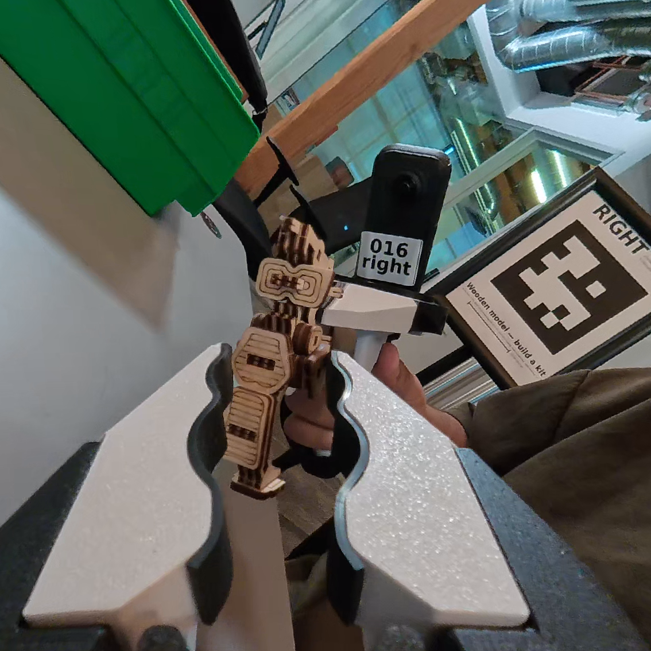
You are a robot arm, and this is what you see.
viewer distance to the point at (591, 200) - 77 centimetres
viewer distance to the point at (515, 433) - 42 centimetres
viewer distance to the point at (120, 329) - 22 centimetres
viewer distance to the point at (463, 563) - 7 centimetres
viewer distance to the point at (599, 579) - 26 centimetres
